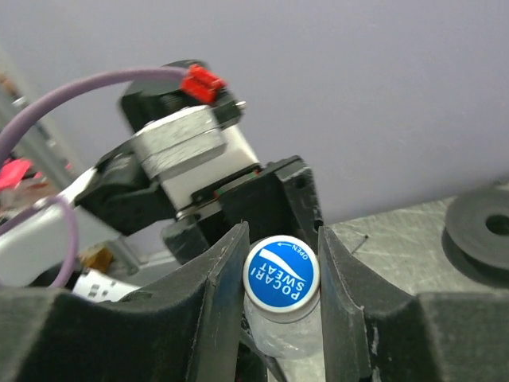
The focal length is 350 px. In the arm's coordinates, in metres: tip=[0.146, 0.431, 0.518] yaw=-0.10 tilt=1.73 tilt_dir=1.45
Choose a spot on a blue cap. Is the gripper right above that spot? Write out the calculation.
Blue cap: pixel (281, 274)
Going straight down, the gripper lands: below the image
Gap right in the image ~ 0.002 m
Gap up in the image ~ -0.027 m (measured parallel to the ground, though from here the point appears above the landing spot)
Image right, in the arm's axes = (cos(yaw), sin(yaw)) = (cos(-0.10), sin(-0.10)) = (0.995, -0.100)
Image up, in the arm's axes = (-sin(yaw), cos(yaw)) = (0.100, 0.995)
Move = gap right * image right + gap up * image up = 0.002 * (0.995, -0.100) + (-0.027) * (0.100, 0.995) = (-0.001, -0.027) m
Goal = tip + move = (0.146, 0.431) + (-0.001, -0.027) = (0.145, 0.404) m
Length of the move = sqrt((-0.001)**2 + (-0.027)**2) = 0.027 m
Lined up (within 0.02 m)? 0.027 >= 0.02, so no
